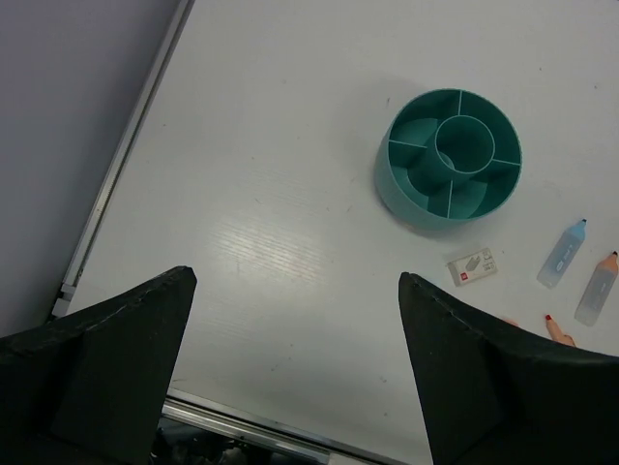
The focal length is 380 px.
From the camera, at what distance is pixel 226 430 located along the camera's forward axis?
0.433m

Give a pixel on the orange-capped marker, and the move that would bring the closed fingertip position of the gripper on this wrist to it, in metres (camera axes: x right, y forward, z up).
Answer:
(597,288), offset (0.371, 0.327, -0.050)

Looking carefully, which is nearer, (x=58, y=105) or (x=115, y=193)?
(x=58, y=105)

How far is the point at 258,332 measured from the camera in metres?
0.459

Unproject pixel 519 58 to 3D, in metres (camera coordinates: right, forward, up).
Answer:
(0.297, 0.531, 0.250)

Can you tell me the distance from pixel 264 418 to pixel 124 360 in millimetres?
394

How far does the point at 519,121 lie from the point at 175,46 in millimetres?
484

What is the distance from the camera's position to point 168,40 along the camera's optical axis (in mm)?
524

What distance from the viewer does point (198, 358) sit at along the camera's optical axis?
1.481 ft

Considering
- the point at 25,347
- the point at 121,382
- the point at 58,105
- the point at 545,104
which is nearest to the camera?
the point at 25,347

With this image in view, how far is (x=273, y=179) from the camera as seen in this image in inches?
19.23

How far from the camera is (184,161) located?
487 millimetres

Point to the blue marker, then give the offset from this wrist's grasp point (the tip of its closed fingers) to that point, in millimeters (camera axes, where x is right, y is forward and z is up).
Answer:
[564, 254], offset (332, 331, -7)

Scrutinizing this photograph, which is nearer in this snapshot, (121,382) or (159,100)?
(121,382)

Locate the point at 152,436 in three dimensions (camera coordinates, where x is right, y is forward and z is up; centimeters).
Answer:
(-4.8, 11.5, -6.1)

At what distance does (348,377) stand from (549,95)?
0.470 meters

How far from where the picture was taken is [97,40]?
0.435 meters

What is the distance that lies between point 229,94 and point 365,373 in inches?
15.60

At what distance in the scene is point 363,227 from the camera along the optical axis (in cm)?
48.4
